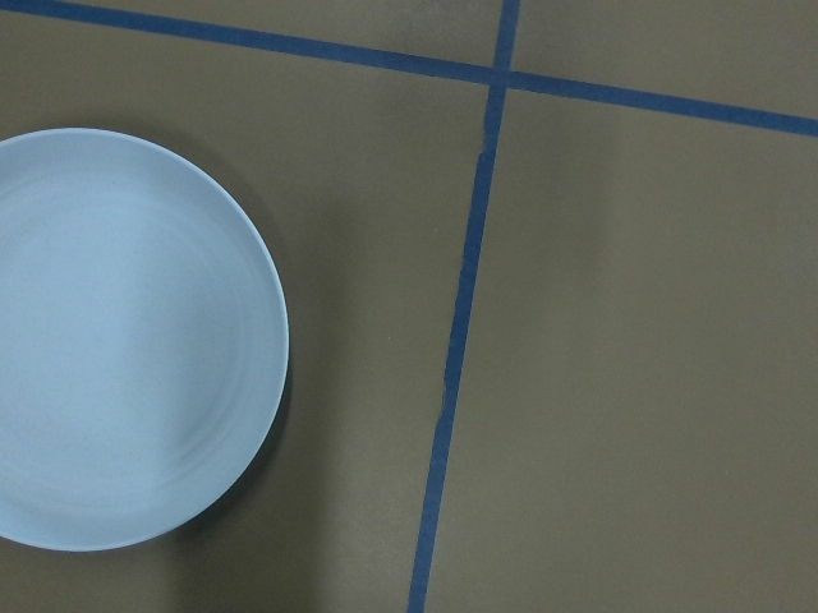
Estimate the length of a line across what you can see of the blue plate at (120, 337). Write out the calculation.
True size ≈ 21.9 cm
Edges: (144, 141), (144, 540)
Size in the image = 540 - 141 = 399 px
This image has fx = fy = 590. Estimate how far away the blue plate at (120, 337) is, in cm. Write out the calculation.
Distance = focal length × true size / size in the image = 590 × 21.9 / 399 = 32.4 cm
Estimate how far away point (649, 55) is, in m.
0.348
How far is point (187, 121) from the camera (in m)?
0.344
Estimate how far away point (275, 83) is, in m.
0.344
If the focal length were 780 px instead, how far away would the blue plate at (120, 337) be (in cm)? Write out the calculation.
Distance = focal length × true size / size in the image = 780 × 21.9 / 399 = 42.8 cm
